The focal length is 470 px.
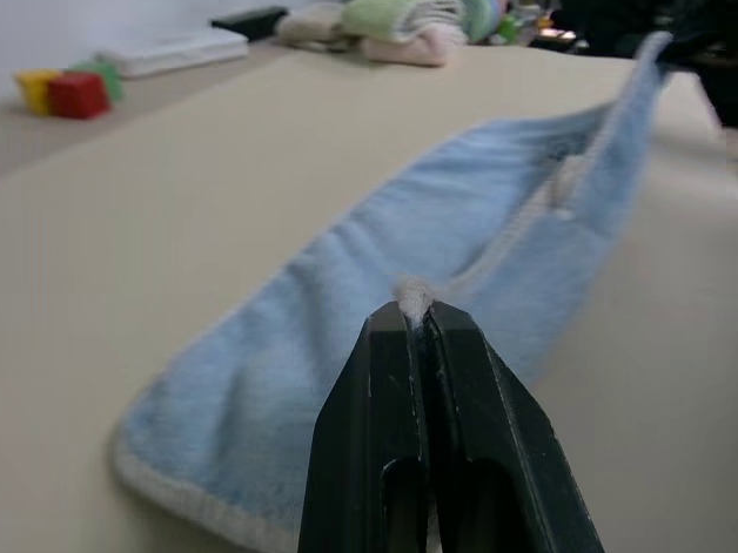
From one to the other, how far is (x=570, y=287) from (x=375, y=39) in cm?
54.6

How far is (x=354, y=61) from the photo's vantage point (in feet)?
2.278

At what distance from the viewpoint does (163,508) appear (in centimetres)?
15.9

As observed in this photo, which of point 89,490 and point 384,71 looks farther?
point 384,71

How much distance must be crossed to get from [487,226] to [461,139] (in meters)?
0.151

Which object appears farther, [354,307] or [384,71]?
[384,71]

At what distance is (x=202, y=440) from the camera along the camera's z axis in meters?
0.177

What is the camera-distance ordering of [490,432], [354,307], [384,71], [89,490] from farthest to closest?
[384,71] > [354,307] > [89,490] > [490,432]

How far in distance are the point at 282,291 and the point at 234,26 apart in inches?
26.11

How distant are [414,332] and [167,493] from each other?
5.10 inches

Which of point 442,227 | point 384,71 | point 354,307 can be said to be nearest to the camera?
point 354,307

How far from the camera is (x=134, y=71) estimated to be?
0.606 metres

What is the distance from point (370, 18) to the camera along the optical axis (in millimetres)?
655

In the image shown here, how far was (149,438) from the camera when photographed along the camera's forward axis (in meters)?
0.179

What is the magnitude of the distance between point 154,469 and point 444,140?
372 millimetres

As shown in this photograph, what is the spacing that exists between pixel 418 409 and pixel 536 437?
0.016 m

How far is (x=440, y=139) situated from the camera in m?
0.445

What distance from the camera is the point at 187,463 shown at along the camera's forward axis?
16.9cm

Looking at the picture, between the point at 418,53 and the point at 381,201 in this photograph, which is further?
the point at 418,53

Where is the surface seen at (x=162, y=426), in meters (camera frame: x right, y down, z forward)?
(-0.082, 0.060, 0.183)

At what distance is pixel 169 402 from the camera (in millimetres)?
192

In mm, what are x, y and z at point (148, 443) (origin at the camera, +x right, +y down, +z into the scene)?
(-85, 65, 177)

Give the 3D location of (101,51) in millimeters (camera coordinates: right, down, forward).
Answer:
(-367, -311, 627)
